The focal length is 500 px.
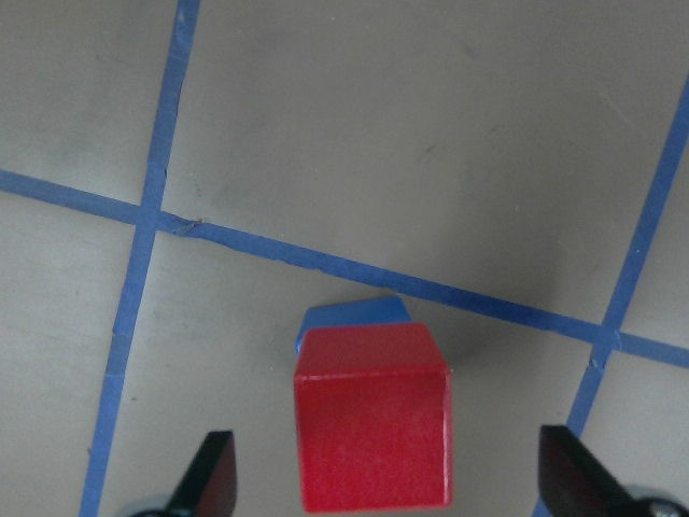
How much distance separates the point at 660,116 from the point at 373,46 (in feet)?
0.45

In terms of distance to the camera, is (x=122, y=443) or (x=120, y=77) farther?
(x=122, y=443)

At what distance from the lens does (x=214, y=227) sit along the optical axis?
0.796ft

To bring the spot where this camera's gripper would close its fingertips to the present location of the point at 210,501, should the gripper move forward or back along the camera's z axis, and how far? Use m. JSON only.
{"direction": "back", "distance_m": 0.040}

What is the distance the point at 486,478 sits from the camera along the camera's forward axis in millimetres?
264

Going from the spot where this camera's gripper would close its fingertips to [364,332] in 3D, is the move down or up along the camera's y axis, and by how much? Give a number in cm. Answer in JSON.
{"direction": "up", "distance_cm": 3.0}

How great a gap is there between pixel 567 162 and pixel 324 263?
12.5cm

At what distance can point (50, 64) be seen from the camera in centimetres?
23.0

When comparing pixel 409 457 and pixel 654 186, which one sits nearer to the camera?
pixel 409 457

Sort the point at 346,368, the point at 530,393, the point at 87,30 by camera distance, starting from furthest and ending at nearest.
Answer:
the point at 530,393
the point at 87,30
the point at 346,368

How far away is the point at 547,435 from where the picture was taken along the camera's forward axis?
0.456 feet

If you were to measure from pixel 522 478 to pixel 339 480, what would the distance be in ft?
0.49

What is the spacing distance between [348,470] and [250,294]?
11.4 cm

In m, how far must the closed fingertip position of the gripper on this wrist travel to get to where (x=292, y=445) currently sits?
0.12

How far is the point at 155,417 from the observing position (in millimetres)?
259

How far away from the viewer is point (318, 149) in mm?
236

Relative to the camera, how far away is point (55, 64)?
23.0cm

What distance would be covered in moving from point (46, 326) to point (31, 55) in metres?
0.13

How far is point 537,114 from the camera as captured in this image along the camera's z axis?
0.23 metres

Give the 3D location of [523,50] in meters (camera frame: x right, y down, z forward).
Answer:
(0.081, -0.095, 0.228)

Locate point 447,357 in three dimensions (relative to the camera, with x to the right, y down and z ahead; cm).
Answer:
(5.1, 5.0, 25.3)

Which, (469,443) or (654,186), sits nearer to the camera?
(654,186)

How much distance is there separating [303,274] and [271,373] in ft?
0.18

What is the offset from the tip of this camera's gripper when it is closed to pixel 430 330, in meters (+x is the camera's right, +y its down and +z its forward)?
(0.030, -0.022, 0.090)

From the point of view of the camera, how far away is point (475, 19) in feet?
0.74

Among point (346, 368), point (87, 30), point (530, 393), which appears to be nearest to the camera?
point (346, 368)

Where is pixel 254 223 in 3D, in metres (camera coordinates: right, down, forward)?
(-0.045, -0.017, 0.242)
